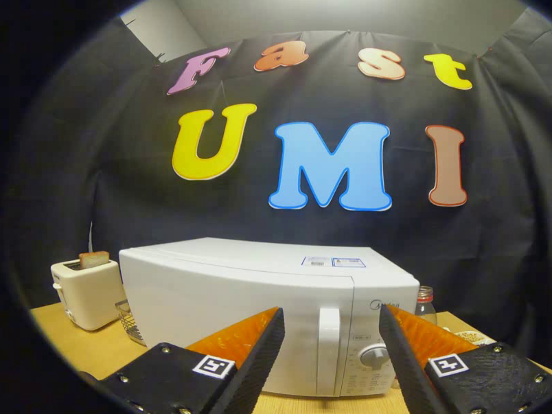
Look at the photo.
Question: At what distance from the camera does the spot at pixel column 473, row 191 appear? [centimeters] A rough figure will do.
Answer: 49 centimeters

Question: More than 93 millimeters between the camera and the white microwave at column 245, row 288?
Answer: yep

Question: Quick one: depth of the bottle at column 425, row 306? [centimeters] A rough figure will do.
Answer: 21 centimeters

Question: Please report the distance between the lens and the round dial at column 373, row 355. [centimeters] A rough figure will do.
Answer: 19 centimeters

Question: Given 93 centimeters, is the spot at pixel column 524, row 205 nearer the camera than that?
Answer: yep

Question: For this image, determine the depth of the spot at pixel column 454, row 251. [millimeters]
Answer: 493 millimeters

